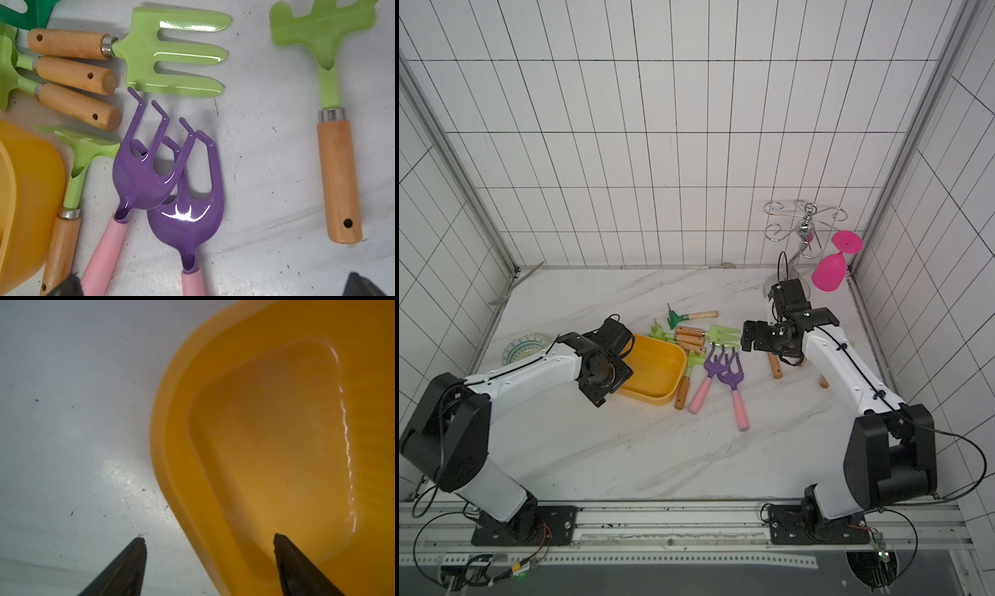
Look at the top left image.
From the fingertips, the distance to the light green rake at <332, 112> comes to 142mm.
